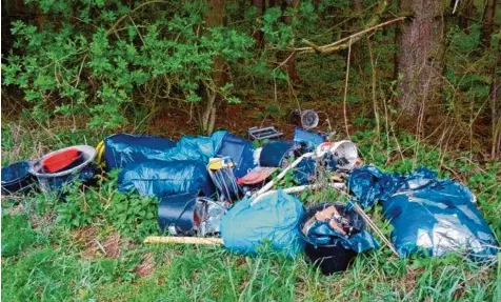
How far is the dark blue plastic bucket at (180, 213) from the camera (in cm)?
368.9
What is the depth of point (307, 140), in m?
4.734
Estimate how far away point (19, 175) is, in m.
4.309
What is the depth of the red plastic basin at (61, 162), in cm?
443.0
